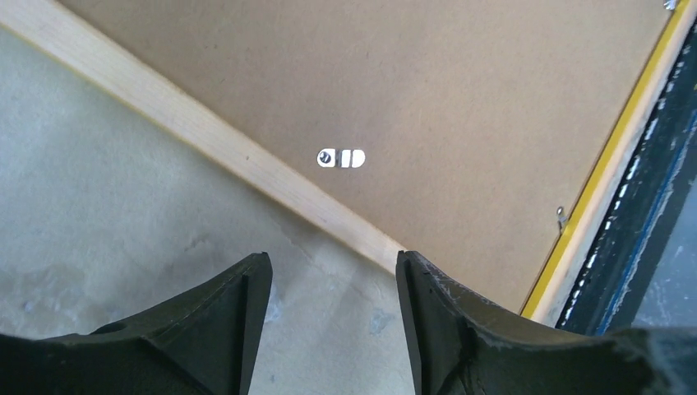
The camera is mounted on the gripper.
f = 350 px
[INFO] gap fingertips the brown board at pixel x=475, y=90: 12.9 cm
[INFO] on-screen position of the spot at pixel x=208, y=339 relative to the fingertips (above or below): below
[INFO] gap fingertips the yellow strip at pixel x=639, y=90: 29.9 cm
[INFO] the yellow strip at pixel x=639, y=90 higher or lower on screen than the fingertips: higher
